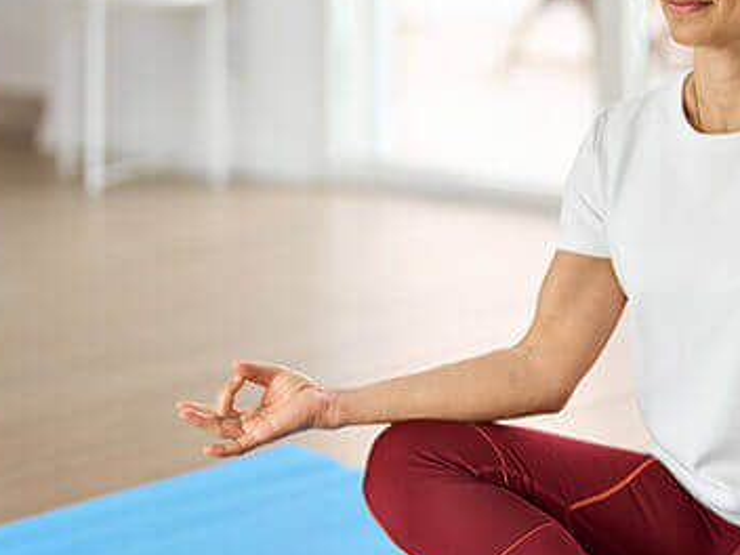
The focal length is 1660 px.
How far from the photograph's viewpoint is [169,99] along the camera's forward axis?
5486mm

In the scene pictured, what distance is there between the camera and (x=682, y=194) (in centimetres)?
146

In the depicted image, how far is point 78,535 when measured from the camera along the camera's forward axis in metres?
2.02

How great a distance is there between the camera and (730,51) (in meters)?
1.43

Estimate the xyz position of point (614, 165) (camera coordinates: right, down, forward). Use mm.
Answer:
(224, -103, 1513)

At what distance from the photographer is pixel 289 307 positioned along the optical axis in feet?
11.3

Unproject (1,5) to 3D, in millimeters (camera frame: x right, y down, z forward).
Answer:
(-1417, -1047, 6437)

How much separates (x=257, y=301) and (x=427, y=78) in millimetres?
1656

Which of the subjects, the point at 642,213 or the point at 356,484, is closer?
the point at 642,213

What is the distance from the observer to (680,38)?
143 centimetres

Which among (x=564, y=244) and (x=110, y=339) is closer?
(x=564, y=244)

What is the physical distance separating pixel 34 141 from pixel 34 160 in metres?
0.54

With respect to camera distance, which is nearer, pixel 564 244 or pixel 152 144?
pixel 564 244

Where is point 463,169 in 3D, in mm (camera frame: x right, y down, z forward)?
(277, -320, 4907)

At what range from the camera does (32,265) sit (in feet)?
12.6

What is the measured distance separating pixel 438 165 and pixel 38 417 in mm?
2545

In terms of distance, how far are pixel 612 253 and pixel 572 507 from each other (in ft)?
0.80

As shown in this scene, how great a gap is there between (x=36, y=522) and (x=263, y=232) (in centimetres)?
232

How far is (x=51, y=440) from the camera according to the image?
246 cm

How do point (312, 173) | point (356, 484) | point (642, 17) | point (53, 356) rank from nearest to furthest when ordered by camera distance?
1. point (356, 484)
2. point (53, 356)
3. point (642, 17)
4. point (312, 173)

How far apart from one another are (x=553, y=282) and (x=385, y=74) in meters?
3.58

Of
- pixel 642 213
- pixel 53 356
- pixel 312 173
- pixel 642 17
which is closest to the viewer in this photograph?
pixel 642 213

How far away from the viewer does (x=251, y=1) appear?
523 cm
